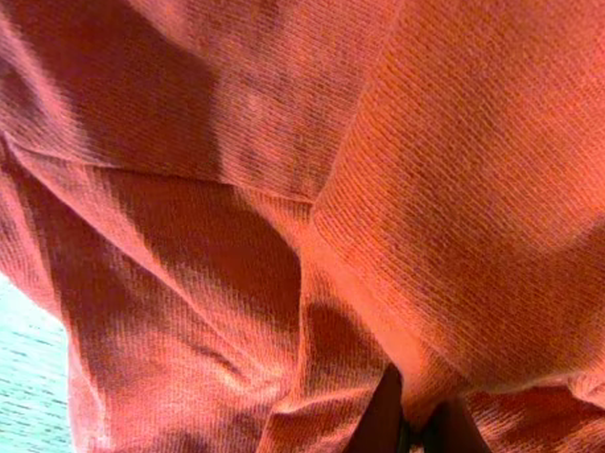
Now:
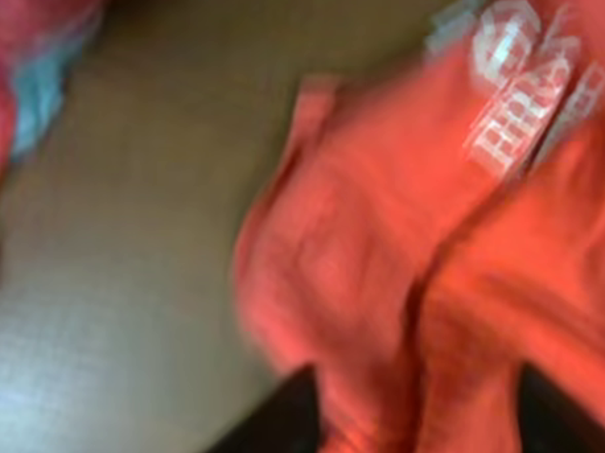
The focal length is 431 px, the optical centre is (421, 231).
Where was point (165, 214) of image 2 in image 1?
out of view
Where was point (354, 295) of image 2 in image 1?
[154, 255]
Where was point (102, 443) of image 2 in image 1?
out of view
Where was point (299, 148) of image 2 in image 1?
out of view
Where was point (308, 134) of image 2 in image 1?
out of view
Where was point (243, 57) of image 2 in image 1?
out of view
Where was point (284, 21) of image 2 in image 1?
out of view
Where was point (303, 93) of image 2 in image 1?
out of view
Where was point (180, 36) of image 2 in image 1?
out of view
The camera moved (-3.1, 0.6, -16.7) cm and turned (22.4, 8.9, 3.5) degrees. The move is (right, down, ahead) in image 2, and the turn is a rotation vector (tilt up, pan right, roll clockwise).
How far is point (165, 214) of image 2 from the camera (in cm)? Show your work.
Same point in image 1: out of view, so can't triangulate
Estimated depth ≈ 22.9 cm
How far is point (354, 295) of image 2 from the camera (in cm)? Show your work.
Same point in image 1: (154, 255)
Lens distortion: small
Corrected for the turn = (154, 255) rotated by (-22.4, -8.9, -3.5) degrees = (15, 478)
Shift in x = 15 − 354 = -339 px
Pixels from centre = 15 − 421 = -406 px
Depth = (focal length × move right − pixels from centre × move ahead) / shift = (431 × (-3.1) − (-406) × (-16.7)) / (-339) = (-1336.1 − 6780.2) / (-339) = -8116.3 / (-339) = 23.9 cm
